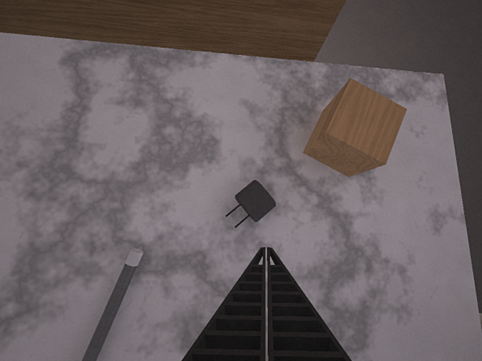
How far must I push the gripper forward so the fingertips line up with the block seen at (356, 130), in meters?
The fingertips would come level with the block seen at (356, 130) after a forward move of 0.062 m.
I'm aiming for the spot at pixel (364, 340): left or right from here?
Compared with the jaws, the spot at pixel (364, 340) is off to the right.
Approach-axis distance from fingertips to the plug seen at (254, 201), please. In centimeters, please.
Moving straight along its axis, the tool tip reaches the level of the plug seen at (254, 201) after 5.8 cm.
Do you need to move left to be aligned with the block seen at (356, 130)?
no
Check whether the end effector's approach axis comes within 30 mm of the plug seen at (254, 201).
yes
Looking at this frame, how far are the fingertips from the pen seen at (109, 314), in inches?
The pen seen at (109, 314) is located 5.6 in from the end effector's fingertips.
